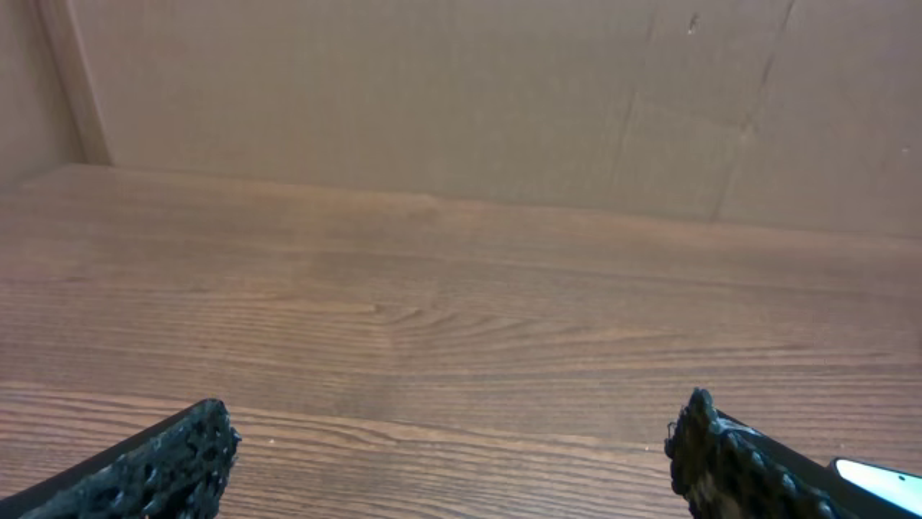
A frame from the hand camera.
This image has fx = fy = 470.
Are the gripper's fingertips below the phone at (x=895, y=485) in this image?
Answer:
no
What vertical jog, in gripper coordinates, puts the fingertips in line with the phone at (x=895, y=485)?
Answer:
169 mm down
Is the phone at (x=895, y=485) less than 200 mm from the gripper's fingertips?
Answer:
no
